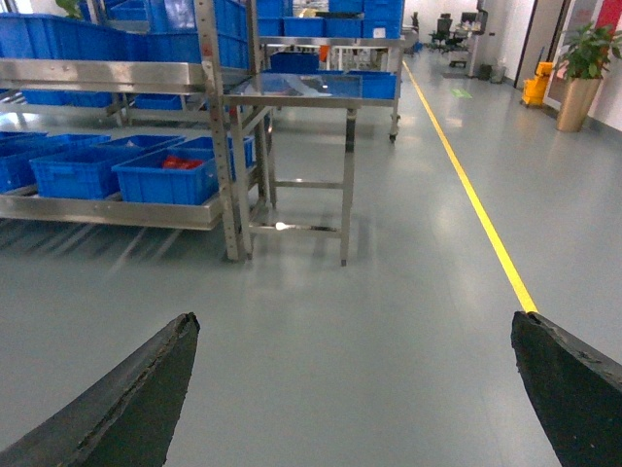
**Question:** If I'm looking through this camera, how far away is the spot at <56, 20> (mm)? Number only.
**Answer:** 1379

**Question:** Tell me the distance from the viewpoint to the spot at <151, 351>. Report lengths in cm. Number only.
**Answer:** 8.1

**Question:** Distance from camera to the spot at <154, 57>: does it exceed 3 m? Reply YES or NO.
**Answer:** NO

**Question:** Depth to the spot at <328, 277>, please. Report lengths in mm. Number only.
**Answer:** 1796

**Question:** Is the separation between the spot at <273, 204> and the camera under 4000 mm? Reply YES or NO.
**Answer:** YES

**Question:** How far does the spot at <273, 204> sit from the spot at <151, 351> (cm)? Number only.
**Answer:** 234.4

